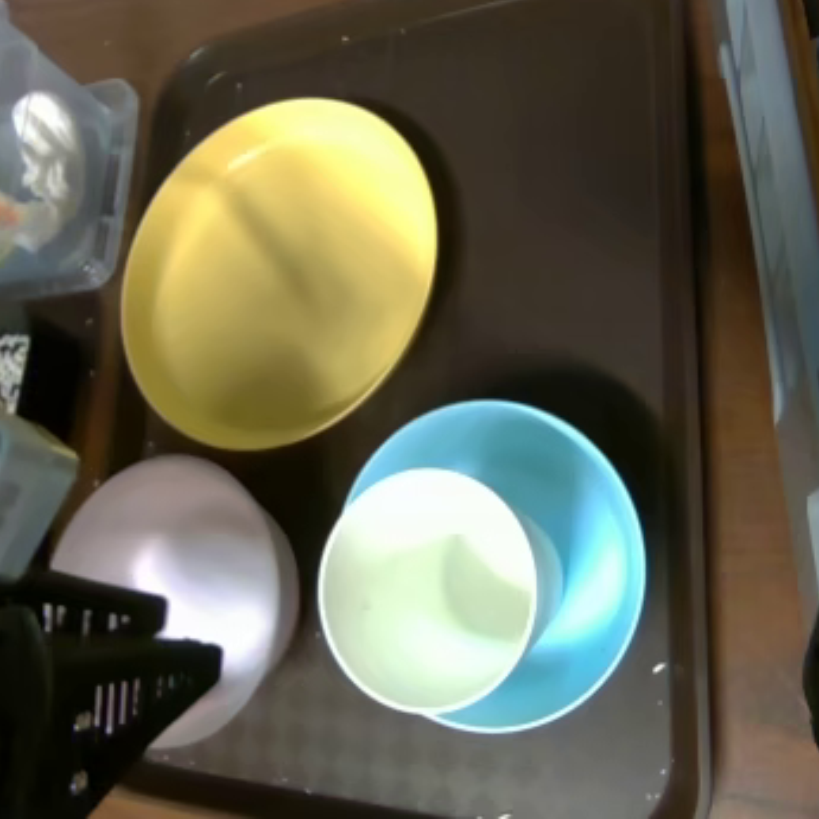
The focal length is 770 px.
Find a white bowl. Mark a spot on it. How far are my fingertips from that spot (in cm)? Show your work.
Where the fingertips would meet: at (408, 671), depth ~ 9.5 cm
White bowl: at (172, 535), depth ~ 36.7 cm
Ahead = object depth - fingertip depth = 36.7 - 9.5 = 27.2 cm
Right of the fingertips ~ -11.4 cm
Down from the fingertips ~ 3.5 cm
Straight-line distance = sqrt(ahead**2 + right**2 + down**2) = sqrt(27.2**2 + (-11.4)**2 + 3.5**2) = 29.7 cm
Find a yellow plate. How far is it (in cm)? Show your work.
Pixel: (278, 281)
Edges: (197, 439), (361, 110)
Span in the image = sqrt((361 - 197)**2 + (439 - 110)**2) = 368 px
Real span ~ 18.4 cm
Depth = focal length * real span / span in the image = 770 * 18.4 / 368 = 38.5 cm
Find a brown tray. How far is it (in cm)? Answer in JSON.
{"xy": [516, 60], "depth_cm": 37.6}
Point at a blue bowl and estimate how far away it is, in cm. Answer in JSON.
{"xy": [494, 440], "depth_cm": 31.4}
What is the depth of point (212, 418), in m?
0.393
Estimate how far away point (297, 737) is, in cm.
34.7
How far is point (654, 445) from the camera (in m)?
0.312
